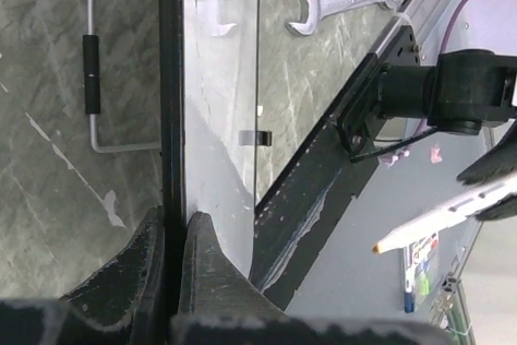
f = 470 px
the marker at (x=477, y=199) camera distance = 0.187 m
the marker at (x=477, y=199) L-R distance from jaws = 0.116 m to the right
